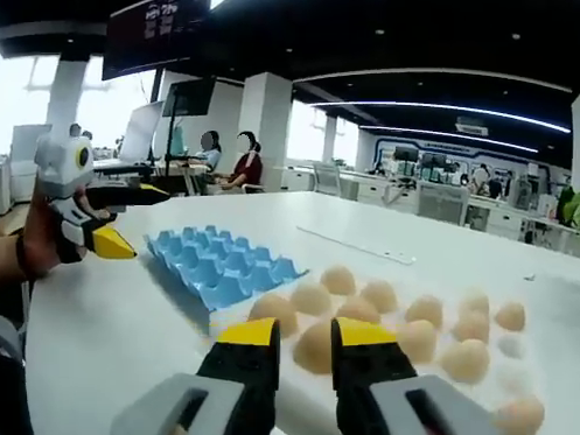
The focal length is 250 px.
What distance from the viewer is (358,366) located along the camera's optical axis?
74mm

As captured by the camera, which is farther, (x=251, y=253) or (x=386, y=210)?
(x=386, y=210)

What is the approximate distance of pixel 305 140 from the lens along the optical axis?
18.501ft

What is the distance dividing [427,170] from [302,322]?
571.5 cm

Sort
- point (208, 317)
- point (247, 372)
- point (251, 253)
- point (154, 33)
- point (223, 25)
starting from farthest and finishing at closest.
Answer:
point (223, 25), point (154, 33), point (251, 253), point (208, 317), point (247, 372)

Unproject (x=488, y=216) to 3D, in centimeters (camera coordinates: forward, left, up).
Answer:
(192.2, -202.5, -1.7)

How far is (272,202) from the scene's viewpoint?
3.028 feet

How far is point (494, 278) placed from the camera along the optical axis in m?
0.361

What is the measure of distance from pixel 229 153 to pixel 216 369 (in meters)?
5.299

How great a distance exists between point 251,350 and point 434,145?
651.8 centimetres

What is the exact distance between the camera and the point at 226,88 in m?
4.634

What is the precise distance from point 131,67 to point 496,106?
5257mm

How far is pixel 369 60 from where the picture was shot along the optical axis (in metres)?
3.068

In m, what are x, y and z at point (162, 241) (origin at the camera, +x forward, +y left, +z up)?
(0.357, 0.204, -0.041)

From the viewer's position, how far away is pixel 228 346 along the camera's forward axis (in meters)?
0.083

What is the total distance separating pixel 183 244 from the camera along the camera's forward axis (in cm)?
35.0

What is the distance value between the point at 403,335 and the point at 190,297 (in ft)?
0.768

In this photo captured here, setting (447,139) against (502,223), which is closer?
(502,223)

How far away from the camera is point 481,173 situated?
4526mm

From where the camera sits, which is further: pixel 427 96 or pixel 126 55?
pixel 427 96

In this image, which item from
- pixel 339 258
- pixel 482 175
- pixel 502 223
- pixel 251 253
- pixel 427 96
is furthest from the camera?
pixel 482 175

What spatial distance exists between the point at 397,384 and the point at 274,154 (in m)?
4.807

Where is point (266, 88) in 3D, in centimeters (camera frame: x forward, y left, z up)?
(409.8, 46.3, 239.0)
